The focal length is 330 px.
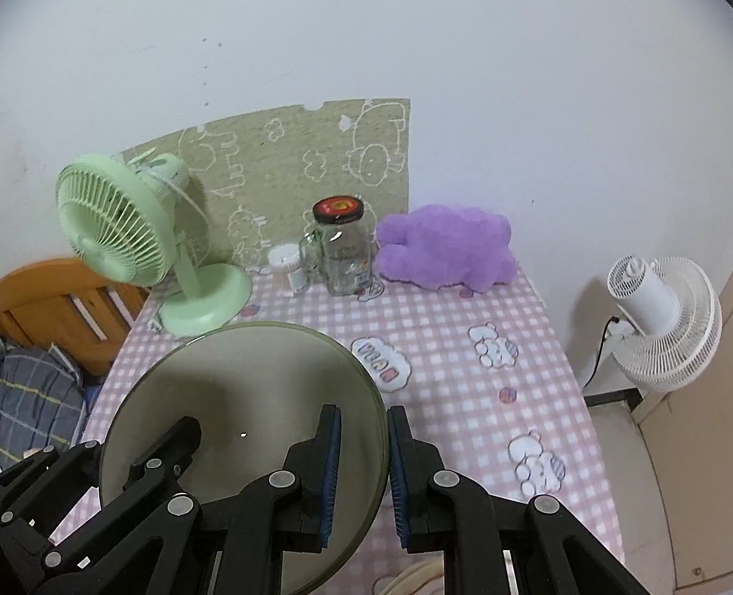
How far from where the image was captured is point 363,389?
0.385 ft

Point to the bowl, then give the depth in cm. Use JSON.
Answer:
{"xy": [246, 394], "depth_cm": 14.8}

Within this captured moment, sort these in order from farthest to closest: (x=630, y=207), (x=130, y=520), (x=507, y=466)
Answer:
1. (x=630, y=207)
2. (x=507, y=466)
3. (x=130, y=520)

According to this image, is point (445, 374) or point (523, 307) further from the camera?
point (523, 307)

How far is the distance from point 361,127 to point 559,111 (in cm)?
32.8

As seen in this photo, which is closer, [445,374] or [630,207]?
[445,374]

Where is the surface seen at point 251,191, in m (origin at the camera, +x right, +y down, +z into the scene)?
(-0.192, -0.183, 0.513)

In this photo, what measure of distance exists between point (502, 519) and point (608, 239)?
0.728 metres

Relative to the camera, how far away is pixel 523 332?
44.5 cm

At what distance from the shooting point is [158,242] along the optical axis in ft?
1.074

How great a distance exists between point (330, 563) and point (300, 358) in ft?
0.278

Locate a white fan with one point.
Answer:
[662, 319]

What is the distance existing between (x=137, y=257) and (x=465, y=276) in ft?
1.519

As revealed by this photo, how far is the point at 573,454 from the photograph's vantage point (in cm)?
29.7

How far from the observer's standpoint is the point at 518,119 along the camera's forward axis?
0.431 metres

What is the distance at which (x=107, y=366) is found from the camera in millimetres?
775

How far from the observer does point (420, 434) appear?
1.118 feet

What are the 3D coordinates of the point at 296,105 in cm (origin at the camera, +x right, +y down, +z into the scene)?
(-10.2, -29.0, 42.4)

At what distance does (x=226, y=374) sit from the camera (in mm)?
147
